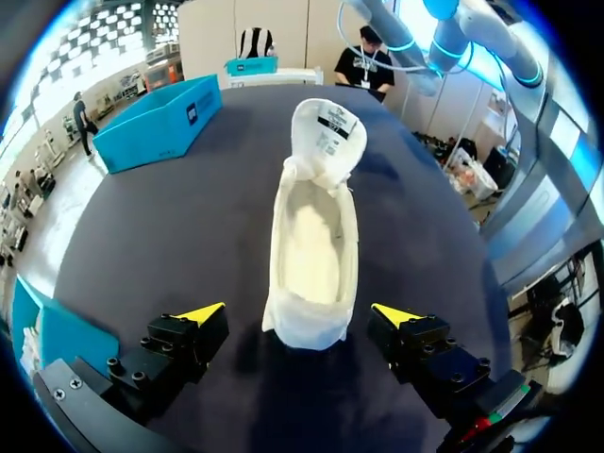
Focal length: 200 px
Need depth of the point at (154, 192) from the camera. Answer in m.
0.324
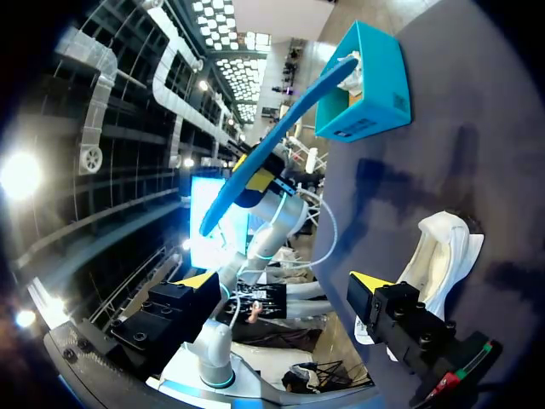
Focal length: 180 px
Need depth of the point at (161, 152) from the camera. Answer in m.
4.683
